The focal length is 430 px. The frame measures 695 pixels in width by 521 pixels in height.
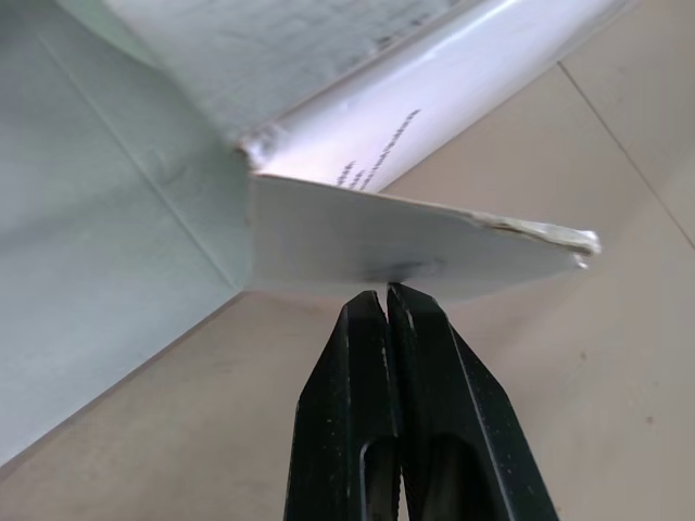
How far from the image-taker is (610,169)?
6.77 inches

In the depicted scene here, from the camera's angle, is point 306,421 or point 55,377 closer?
point 306,421

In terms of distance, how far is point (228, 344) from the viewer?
125mm

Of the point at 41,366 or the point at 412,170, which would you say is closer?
the point at 41,366

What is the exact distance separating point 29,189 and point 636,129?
225mm

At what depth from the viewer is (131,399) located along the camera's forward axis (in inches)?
4.60

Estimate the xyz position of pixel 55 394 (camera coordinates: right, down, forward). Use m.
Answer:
(-0.079, 0.035, 0.113)

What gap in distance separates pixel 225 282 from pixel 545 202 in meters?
0.119

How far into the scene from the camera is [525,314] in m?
0.146

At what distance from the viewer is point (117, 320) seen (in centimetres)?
12.1

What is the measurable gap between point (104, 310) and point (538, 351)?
0.444 ft

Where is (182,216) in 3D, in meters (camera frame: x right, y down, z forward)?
(-0.052, -0.014, 0.133)

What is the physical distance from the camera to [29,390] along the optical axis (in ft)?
0.368

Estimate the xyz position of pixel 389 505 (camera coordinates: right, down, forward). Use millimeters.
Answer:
(6, 36, 63)

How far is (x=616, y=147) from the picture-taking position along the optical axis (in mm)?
176

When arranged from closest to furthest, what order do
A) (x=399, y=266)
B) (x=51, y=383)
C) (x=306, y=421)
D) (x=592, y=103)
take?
(x=306, y=421)
(x=399, y=266)
(x=51, y=383)
(x=592, y=103)

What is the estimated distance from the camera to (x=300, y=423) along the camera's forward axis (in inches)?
2.48

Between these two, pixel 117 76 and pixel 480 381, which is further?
pixel 117 76

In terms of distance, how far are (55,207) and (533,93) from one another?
0.576ft

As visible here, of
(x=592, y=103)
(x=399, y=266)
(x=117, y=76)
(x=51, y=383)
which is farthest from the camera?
(x=592, y=103)

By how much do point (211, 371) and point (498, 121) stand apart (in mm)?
137

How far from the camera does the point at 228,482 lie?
11.6cm

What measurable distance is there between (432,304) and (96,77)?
0.432ft
